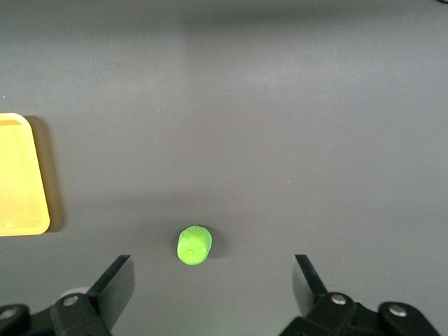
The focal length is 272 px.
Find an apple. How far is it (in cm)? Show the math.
Pixel: (195, 245)
Opposite edges: (190, 265), (198, 226)
Apparent size = √((198 - 190)² + (265 - 226)²) = 40 px
True size ≈ 8.5 cm
Depth = focal length · true size / apparent size = 272 · 8.5 / 40 = 57.8 cm
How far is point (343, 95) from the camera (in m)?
0.541
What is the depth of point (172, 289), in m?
0.645
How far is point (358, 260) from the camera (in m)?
0.613
